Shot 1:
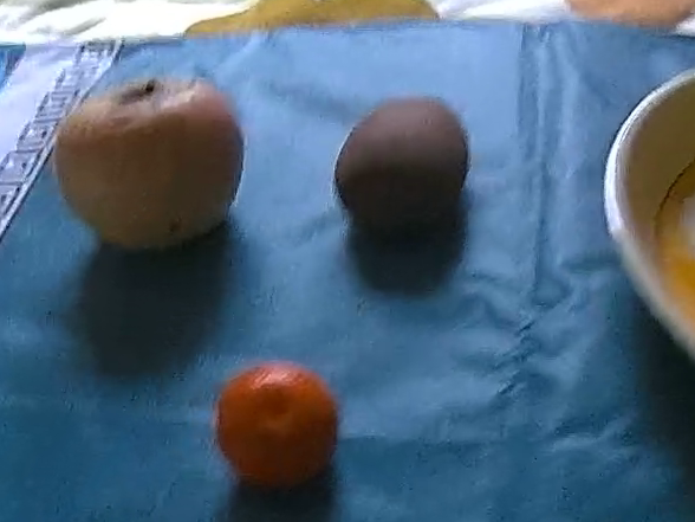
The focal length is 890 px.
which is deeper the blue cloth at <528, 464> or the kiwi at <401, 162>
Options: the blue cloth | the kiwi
the kiwi
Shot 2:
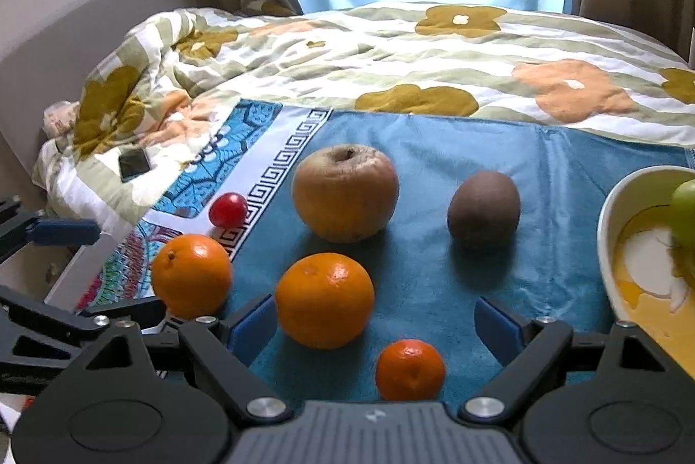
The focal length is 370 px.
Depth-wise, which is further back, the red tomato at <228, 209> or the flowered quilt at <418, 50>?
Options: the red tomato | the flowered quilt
the flowered quilt
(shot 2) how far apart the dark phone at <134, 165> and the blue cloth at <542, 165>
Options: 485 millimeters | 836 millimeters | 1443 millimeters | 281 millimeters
836 millimeters
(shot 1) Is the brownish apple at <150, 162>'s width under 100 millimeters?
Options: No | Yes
Yes
